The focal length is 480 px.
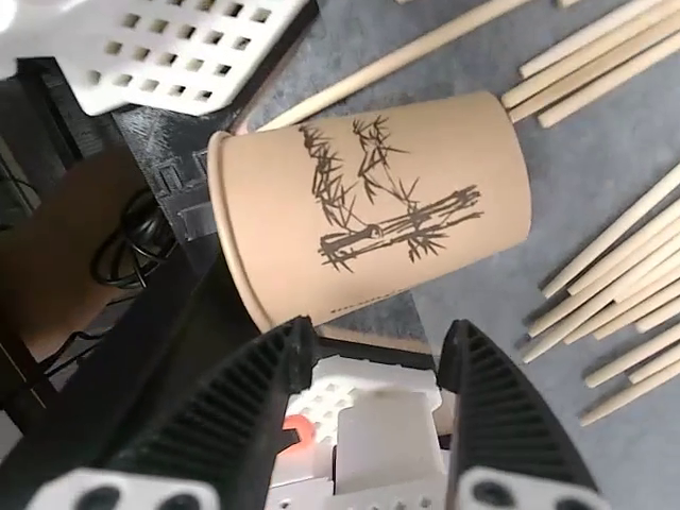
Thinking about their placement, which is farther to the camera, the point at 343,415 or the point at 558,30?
the point at 343,415

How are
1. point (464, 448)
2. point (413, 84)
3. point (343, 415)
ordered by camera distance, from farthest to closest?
1. point (343, 415)
2. point (413, 84)
3. point (464, 448)

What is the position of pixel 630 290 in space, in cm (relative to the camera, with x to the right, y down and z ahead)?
(12.2, 1.5, 21.0)

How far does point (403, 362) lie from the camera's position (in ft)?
0.754

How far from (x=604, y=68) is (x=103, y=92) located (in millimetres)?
177

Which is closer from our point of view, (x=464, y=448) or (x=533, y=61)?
(x=464, y=448)

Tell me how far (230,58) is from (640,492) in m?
0.303

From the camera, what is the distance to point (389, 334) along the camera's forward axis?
0.227 metres

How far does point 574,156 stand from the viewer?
0.617ft

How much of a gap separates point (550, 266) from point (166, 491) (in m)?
0.181

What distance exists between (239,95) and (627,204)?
6.30 inches

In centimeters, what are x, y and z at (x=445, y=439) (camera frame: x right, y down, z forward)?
(5.0, 9.7, 25.4)

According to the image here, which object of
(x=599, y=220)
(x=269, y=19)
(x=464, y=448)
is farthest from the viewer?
(x=599, y=220)

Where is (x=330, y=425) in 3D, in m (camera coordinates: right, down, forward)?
(-0.009, 0.082, 0.231)

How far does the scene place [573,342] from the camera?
22.5 cm

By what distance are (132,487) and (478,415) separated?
6.2 cm

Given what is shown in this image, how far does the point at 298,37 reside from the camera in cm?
17.1

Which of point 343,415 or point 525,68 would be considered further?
point 343,415

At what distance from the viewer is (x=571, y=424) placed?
0.247 m

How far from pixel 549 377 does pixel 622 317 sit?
4.4 cm

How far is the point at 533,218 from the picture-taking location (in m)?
0.199

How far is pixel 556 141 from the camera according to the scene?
0.610ft

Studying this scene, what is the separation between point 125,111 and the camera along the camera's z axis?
7.08 inches
